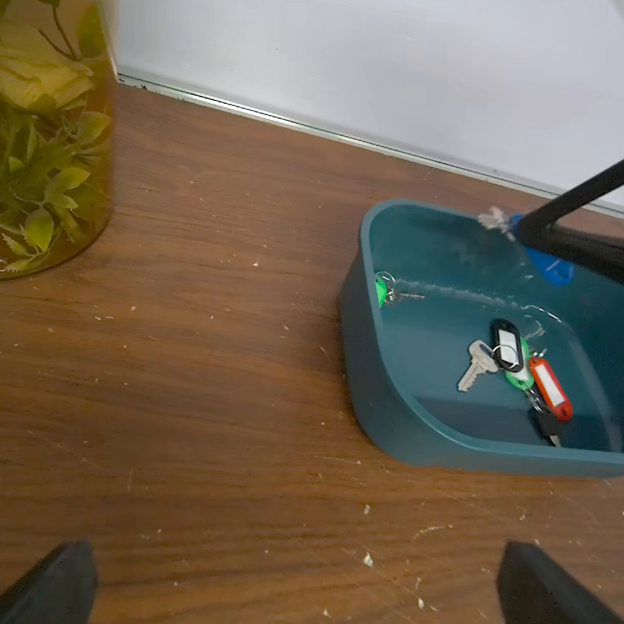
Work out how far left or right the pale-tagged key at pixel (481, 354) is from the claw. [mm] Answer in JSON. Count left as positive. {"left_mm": -150}
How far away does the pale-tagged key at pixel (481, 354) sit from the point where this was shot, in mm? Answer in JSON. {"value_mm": 327}
